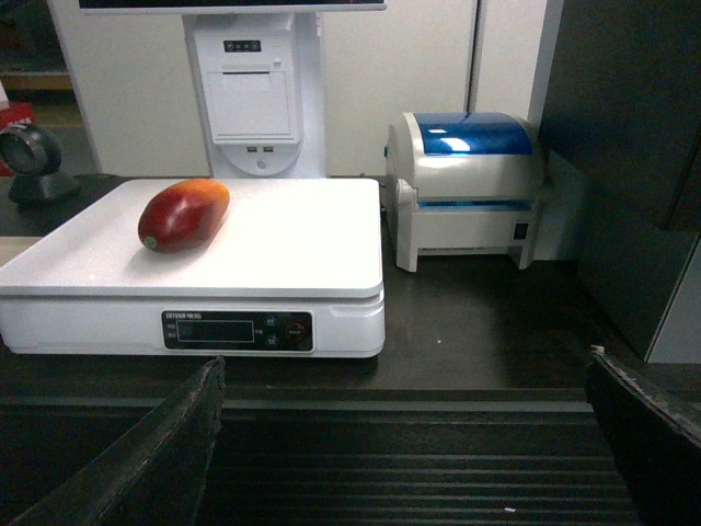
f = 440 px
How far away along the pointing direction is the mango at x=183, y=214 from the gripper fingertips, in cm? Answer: 29 cm
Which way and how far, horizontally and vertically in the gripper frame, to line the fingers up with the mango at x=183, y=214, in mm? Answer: Left: 171 mm; down: 83 mm
